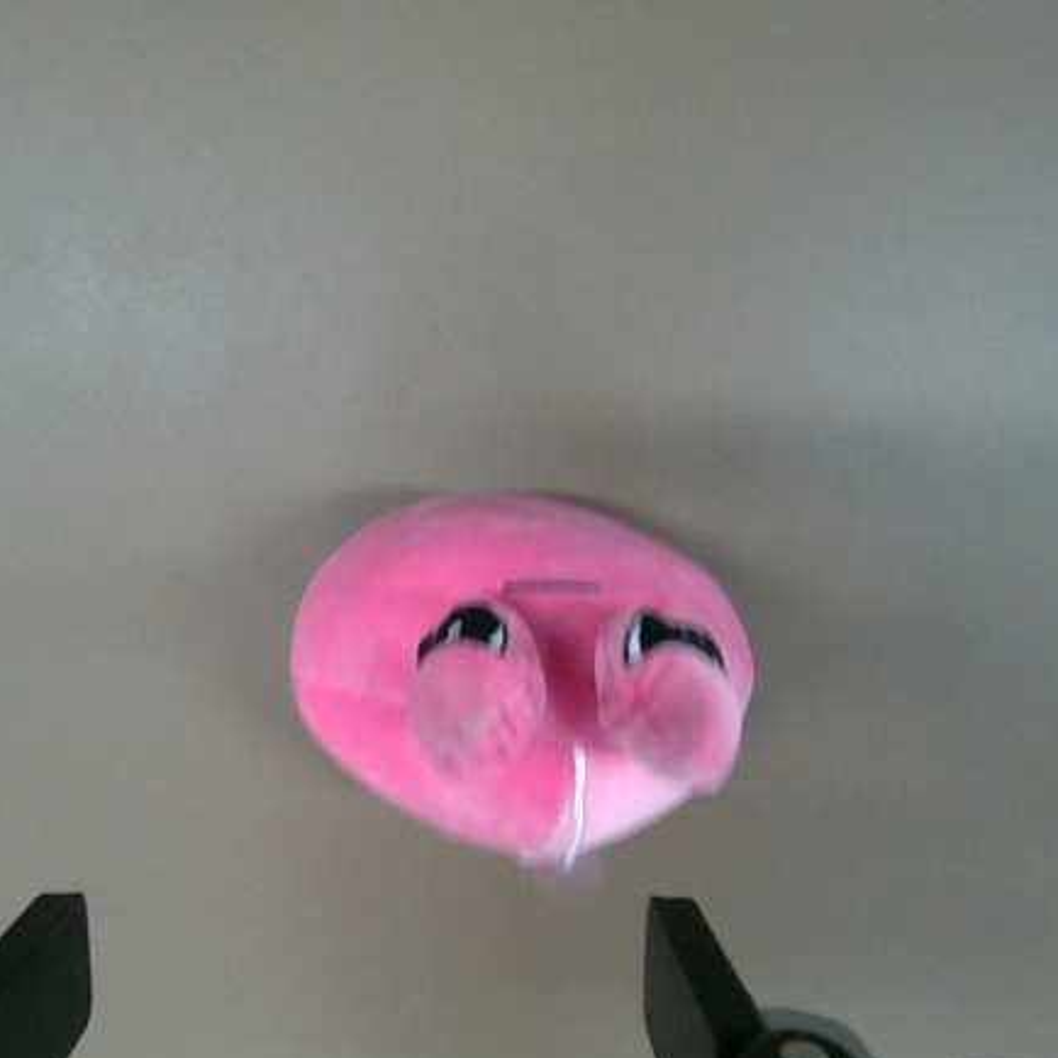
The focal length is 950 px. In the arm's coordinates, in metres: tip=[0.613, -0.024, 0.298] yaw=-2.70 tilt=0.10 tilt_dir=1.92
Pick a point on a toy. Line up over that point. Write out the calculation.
Toy: pixel (513, 664)
Going straight down, the gripper lands at: (402, 676)
Error right in the image: about 0.036 m
Error up in the image: about 0.016 m
Image right, in the arm's axes = (cos(yaw), sin(yaw)) = (cos(-2.70), sin(-2.70)) = (-0.904, -0.427)
Image up, in the arm's axes = (-sin(yaw), cos(yaw)) = (0.427, -0.904)
Move = error right * image right + error up * image up = 0.036 * (-0.904, -0.427) + 0.016 * (0.427, -0.904) = (-0.026, -0.030) m
New position = tip + move = (0.613, -0.024) + (-0.026, -0.030) = (0.587, -0.054) m
Length of the move = sqrt((-0.026)^2 + (-0.030)^2) = 0.040 m
Lined up already (within 0.02 m)? 0.040 >= 0.02, so no
